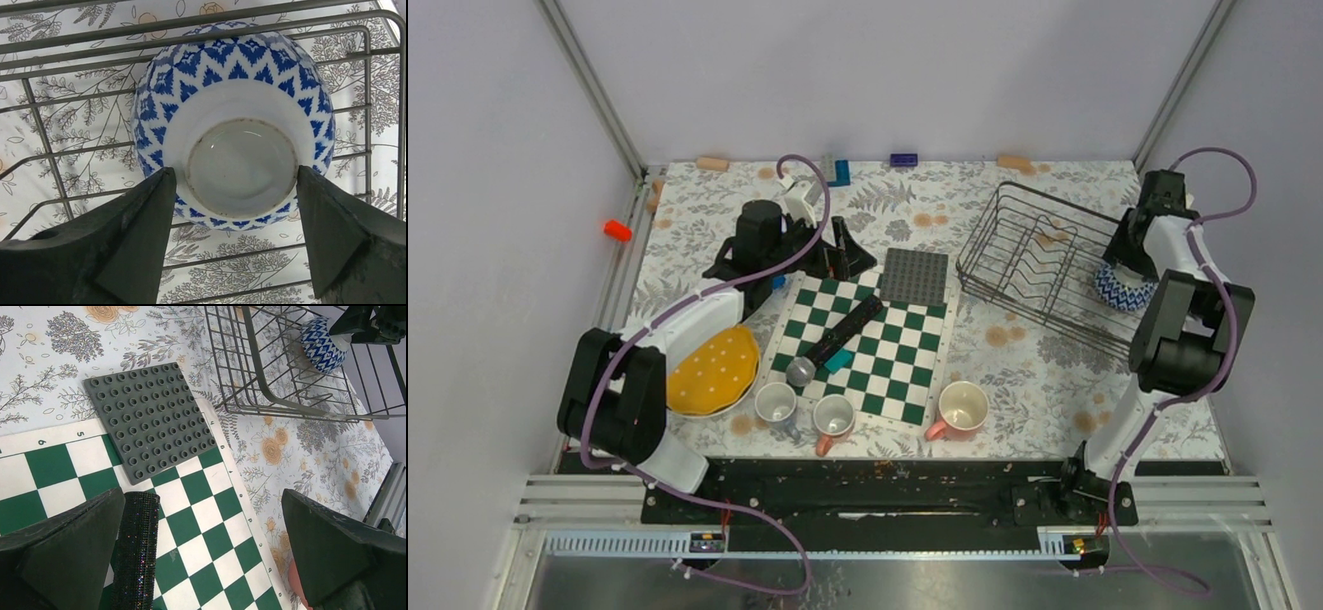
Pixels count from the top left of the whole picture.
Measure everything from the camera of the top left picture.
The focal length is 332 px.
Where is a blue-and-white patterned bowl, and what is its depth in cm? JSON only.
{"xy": [239, 74], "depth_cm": 14.2}
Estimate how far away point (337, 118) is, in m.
0.223
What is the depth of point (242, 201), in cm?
14.4
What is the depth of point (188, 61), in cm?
14.4
